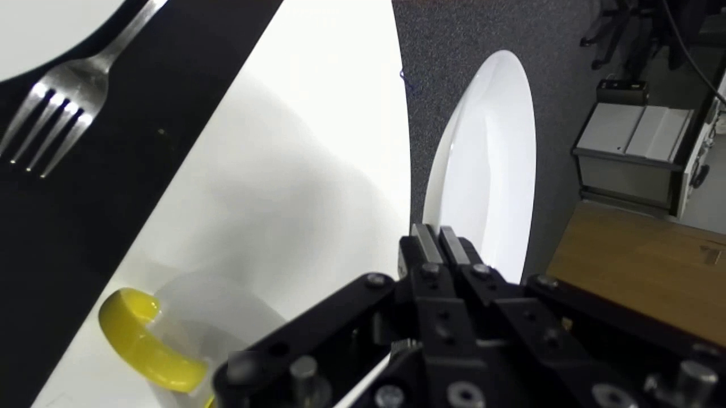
quick check: the silver four-tined fork at 80,85 or the spot at pixel 625,115 closer to cam? Answer: silver four-tined fork at 80,85
What is the true 3D distance from the silver four-tined fork at 80,85 to the spot at pixel 657,214? In metres, please. Digits only. Answer: 3.79
Report the point-to-point distance between the spot at pixel 625,115 and the spot at pixel 675,375. In metres, please. Digits only. Answer: 3.45
Give me the range from the camera to the spot at pixel 675,375. In metres, please. Digits only. Answer: 0.09
Give me the range from the camera to the spot at pixel 185,32. In metres, please. Digits only. Answer: 0.22
For my depth test, please say which of the spot at pixel 573,34 and the spot at pixel 582,263 is the farther object. Answer: spot at pixel 582,263
how far between the spot at pixel 643,191 and the spot at pixel 573,34
In metres, please. Digits only. Answer: 1.38
how far away is the spot at pixel 657,214 from the camera in this shot
In metres, please. Digits only. Answer: 3.04
